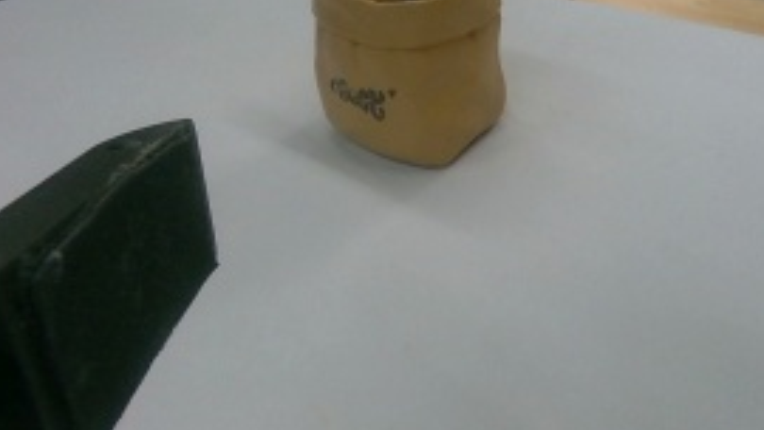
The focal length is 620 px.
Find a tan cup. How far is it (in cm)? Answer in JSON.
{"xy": [408, 63], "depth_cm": 23.5}
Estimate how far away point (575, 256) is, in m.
0.219
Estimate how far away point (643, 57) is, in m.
0.333
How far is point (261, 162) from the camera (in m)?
0.281
